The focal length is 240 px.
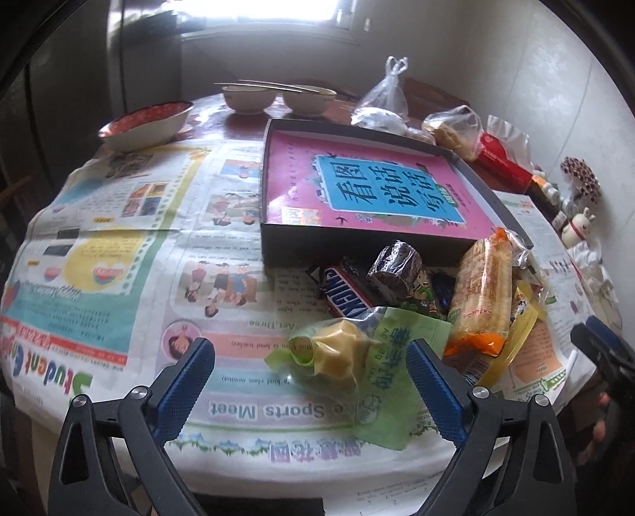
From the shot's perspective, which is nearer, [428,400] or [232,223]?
[428,400]

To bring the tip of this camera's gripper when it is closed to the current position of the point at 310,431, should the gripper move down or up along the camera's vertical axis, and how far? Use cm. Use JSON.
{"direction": "down", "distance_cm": 5.1}

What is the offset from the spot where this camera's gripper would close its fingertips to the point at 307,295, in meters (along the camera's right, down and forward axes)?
(-0.003, -0.019, 0.038)

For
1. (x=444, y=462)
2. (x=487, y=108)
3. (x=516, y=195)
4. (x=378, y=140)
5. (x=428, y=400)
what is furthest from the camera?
(x=487, y=108)

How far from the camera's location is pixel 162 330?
5.23 inches

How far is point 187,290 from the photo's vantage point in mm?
153

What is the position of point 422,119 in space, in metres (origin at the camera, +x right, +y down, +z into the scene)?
(0.576, -0.800, 1.011)

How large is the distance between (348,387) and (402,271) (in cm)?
7.1

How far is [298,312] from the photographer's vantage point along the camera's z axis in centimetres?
15.9

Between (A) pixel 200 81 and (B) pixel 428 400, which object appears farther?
(A) pixel 200 81

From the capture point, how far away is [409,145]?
33.2 cm

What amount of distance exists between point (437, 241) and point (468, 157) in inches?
17.35

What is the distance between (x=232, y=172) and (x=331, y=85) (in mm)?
1183

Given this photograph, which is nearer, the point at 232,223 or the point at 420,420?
the point at 420,420

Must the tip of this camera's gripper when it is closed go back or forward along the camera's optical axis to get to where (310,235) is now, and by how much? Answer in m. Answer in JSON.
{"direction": "forward", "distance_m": 0.026}

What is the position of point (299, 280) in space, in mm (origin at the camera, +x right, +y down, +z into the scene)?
(-10, 6, 175)

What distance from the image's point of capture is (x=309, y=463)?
0.099 m

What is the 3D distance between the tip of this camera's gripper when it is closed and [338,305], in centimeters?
2.6

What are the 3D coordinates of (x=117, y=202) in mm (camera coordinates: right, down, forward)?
(-212, -75, 196)

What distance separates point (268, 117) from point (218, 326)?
16.96 inches

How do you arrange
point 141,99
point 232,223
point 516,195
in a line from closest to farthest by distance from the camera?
1. point 232,223
2. point 516,195
3. point 141,99

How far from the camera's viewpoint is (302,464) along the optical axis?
0.098 meters

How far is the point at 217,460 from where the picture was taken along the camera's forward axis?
0.091 metres

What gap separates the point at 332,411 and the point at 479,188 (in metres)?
0.357

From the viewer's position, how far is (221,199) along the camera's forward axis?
220 mm

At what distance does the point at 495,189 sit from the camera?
0.390 meters

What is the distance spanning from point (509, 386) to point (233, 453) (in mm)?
209
